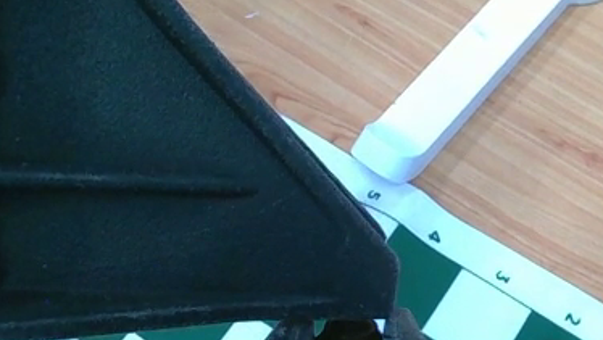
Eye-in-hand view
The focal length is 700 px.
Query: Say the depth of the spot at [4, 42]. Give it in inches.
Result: Depth: 4.2 in.
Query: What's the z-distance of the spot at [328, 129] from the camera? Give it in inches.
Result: 14.3 in.
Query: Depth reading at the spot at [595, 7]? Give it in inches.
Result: That's 15.2 in.
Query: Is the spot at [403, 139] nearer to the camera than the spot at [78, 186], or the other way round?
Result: The closer one is the spot at [78, 186].
